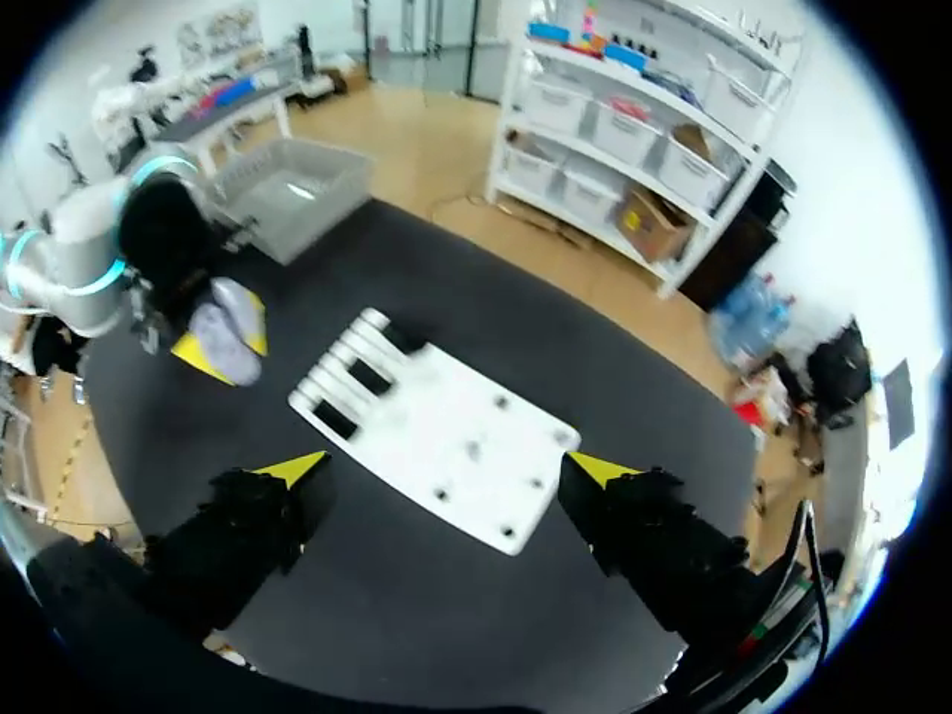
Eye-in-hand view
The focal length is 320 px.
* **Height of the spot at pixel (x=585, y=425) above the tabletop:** 0.0 centimetres
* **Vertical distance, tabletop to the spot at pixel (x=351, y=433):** 2.3 centimetres
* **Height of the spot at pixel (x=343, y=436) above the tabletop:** 2.3 centimetres
